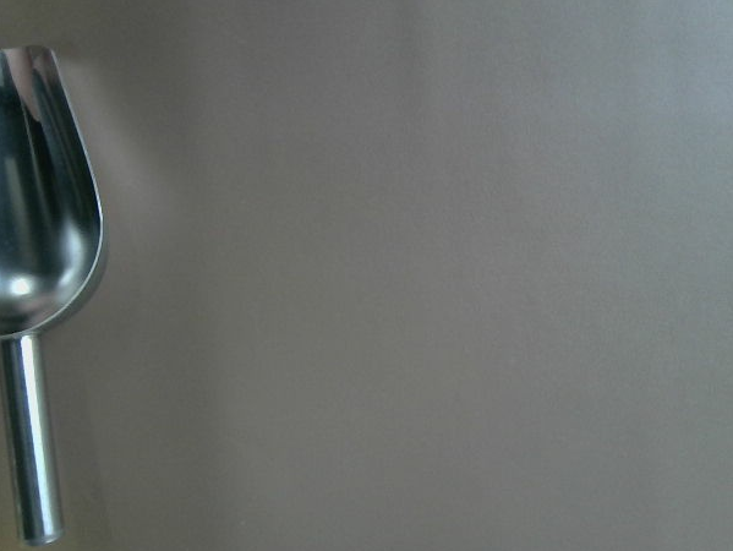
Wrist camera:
How far into the scene is point [82, 475], counting from the camera, in cm? Just the number.
31.0
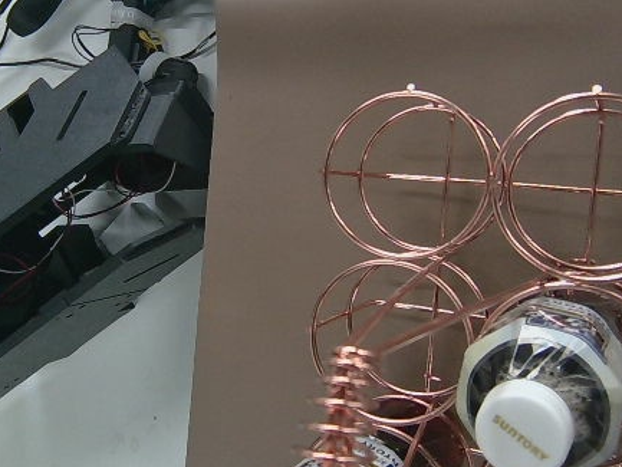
How far into the scene is point [15, 270], counting from the camera, in cm? Just the number.
58.1
